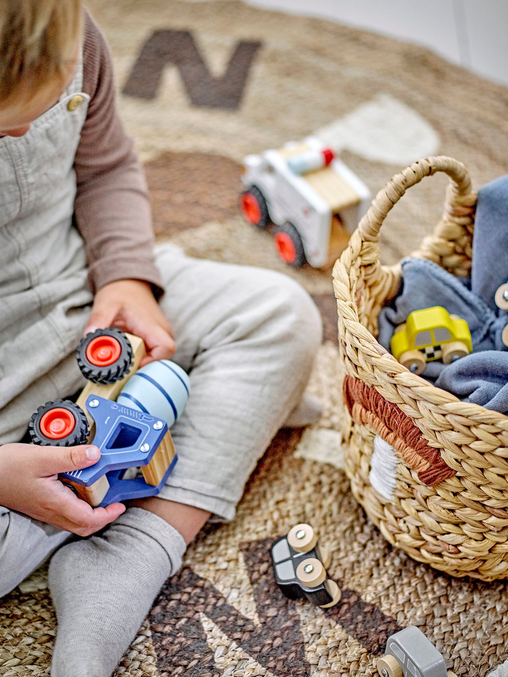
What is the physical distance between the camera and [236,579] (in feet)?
2.16

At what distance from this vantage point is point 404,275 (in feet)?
2.28

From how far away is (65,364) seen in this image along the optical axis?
0.67 meters

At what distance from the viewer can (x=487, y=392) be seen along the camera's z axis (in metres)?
0.55

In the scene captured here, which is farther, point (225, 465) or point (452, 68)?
point (452, 68)

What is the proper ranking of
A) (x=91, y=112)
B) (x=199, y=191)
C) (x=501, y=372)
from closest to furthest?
(x=501, y=372) < (x=91, y=112) < (x=199, y=191)

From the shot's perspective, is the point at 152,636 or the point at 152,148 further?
the point at 152,148

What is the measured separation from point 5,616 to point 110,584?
0.12 m

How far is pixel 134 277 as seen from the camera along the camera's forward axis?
0.69 meters

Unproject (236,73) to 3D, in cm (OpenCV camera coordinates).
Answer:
(-3, -47, 118)

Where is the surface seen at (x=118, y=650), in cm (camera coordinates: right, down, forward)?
(-12, 27, 57)

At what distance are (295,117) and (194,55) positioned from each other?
24 centimetres

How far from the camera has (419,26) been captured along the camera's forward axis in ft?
4.34

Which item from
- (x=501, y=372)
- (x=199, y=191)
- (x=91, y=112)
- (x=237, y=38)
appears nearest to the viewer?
(x=501, y=372)

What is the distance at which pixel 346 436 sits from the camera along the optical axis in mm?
688

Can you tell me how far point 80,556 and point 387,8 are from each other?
122 cm

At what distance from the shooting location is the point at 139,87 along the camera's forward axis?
115 cm

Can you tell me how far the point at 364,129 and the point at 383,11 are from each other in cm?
41

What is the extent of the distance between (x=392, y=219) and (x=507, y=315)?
1.13 feet

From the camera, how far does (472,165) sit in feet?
3.35

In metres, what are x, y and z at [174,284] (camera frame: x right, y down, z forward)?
(-0.09, -0.06, 0.76)

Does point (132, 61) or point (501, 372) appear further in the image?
point (132, 61)

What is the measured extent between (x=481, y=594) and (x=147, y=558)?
12.7 inches
